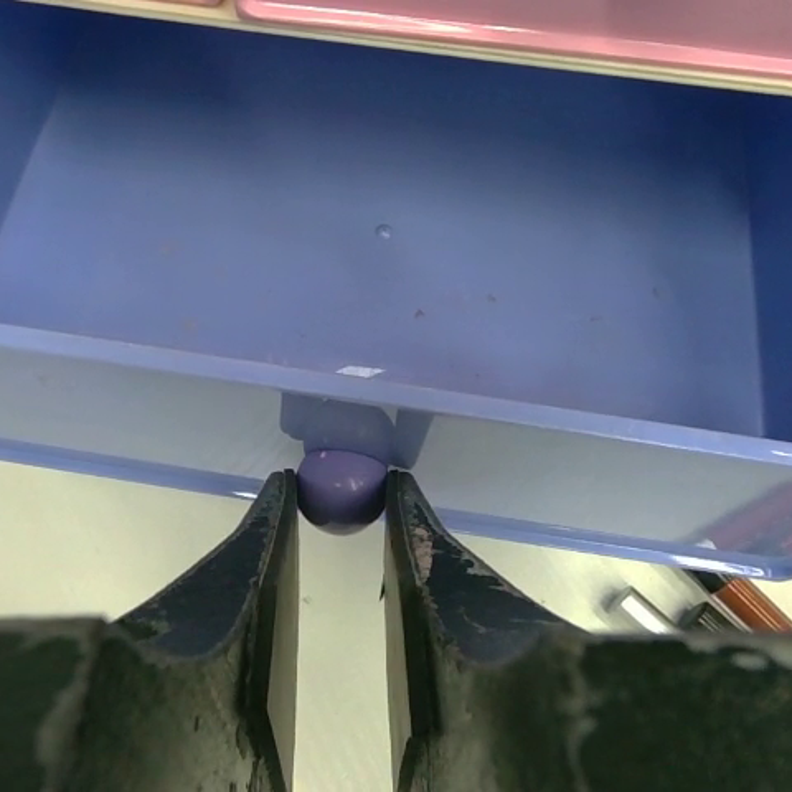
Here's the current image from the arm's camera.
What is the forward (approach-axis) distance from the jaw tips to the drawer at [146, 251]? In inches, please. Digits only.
3.3
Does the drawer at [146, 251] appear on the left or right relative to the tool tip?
left
